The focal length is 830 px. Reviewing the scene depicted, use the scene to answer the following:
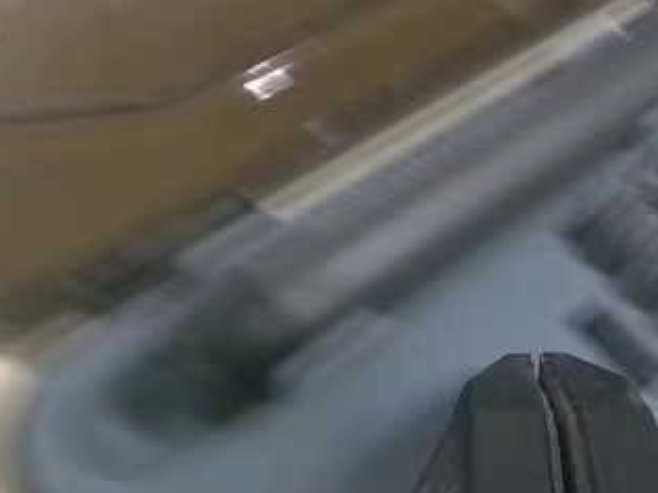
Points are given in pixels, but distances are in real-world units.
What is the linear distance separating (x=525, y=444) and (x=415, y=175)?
5.7 cm

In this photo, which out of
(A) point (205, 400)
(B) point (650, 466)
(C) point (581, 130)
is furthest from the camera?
(C) point (581, 130)

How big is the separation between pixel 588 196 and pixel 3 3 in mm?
97

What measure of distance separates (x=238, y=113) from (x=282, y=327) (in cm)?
4.5

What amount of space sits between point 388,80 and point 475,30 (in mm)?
22

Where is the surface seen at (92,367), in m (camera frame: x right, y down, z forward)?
(-0.027, 0.014, 0.100)

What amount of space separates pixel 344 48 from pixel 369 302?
56 millimetres

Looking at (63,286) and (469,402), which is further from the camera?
(63,286)

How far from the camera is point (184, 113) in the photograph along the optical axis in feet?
0.440

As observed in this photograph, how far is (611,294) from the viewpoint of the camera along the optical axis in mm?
112

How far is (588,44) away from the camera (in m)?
0.138

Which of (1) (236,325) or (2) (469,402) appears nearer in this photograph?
(2) (469,402)

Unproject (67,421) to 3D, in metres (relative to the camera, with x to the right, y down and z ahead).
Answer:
(-0.029, 0.020, 0.097)

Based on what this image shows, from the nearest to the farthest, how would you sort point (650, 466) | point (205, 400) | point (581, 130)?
point (650, 466), point (205, 400), point (581, 130)

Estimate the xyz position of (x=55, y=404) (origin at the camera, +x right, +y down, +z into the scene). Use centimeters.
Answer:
(-3.1, 1.8, 9.8)

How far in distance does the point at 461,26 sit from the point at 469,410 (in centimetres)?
9.4

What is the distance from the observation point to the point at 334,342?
10.5 centimetres

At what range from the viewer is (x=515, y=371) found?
0.088 m

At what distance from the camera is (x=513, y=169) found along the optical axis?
12.1cm

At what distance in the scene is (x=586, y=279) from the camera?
4.46 inches

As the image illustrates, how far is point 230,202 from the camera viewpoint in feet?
0.423

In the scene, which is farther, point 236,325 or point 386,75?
point 386,75

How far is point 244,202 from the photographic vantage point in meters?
0.129
